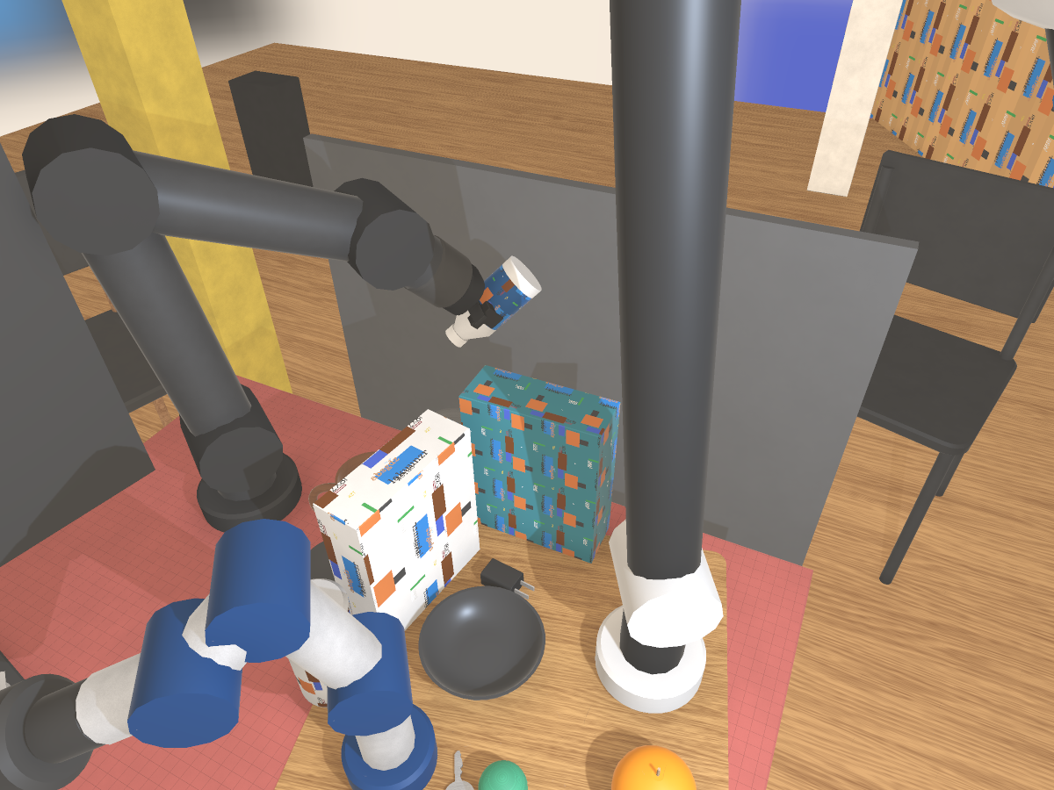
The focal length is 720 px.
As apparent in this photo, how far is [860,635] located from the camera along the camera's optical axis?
1639mm

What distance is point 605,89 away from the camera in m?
4.83

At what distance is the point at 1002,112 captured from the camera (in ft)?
10.62

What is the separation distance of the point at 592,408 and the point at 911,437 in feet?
3.48

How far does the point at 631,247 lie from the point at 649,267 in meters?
0.01

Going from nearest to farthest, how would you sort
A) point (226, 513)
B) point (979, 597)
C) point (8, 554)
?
point (8, 554), point (226, 513), point (979, 597)

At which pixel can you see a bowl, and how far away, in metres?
(481, 642), 0.748 metres

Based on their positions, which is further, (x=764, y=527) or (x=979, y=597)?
(x=979, y=597)

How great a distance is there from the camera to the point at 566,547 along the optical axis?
0.83m

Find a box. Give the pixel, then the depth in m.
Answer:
(542, 460), 0.761 m

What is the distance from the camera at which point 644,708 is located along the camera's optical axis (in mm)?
685

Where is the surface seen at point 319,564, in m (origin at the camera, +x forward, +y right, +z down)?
(0.822, -0.237, 0.194)

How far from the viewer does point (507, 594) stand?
2.510 ft

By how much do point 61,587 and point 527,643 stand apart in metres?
0.53

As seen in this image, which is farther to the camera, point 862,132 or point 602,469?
point 862,132

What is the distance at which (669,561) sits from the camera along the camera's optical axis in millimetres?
578

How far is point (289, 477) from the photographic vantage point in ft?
2.94

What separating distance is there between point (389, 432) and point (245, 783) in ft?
1.55

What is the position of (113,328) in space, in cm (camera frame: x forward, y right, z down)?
(182.0, -104.2, -16.7)
